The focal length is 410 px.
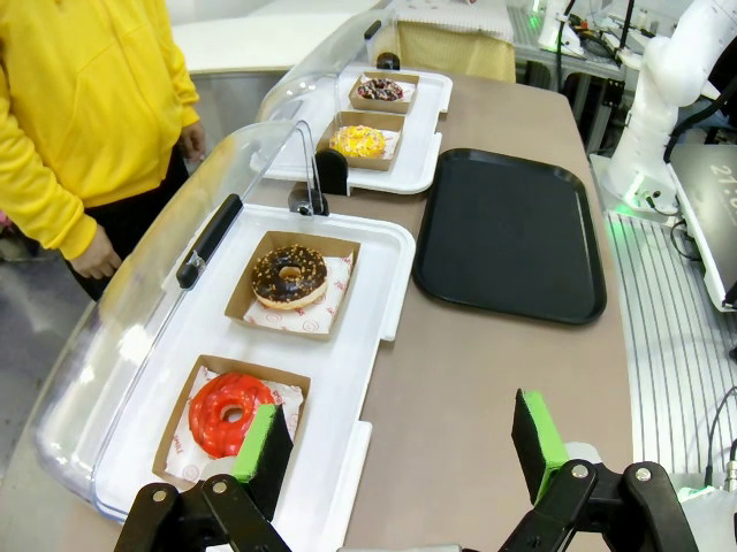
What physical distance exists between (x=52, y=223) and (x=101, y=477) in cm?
40.3

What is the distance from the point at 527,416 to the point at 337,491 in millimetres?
279

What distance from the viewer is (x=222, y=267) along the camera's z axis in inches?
21.51

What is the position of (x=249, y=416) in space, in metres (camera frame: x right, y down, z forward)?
(-0.126, 0.118, 0.387)

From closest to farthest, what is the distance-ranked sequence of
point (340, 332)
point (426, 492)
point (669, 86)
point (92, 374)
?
1. point (92, 374)
2. point (426, 492)
3. point (340, 332)
4. point (669, 86)

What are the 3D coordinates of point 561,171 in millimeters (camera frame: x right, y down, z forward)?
(330, -225, 672)

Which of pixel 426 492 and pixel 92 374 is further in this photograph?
pixel 426 492

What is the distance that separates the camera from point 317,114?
2.065 feet

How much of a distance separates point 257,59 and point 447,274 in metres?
0.97

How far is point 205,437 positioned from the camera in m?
0.37

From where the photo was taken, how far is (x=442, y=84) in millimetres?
855

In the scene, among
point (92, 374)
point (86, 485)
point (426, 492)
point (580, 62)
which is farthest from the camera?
point (580, 62)

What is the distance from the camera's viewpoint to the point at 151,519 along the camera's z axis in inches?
3.14

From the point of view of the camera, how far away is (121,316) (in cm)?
28.3

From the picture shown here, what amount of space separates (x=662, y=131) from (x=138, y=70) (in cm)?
102.6

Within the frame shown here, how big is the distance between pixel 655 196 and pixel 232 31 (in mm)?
1540

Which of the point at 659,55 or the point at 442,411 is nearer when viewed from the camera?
the point at 442,411

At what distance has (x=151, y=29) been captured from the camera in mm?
549

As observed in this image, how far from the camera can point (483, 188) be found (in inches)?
25.68

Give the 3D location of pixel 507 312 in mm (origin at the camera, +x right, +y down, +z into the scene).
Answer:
(163, 18, 501)

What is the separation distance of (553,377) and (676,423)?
303mm

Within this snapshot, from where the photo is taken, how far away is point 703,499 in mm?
371

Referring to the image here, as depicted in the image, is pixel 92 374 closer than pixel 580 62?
Yes
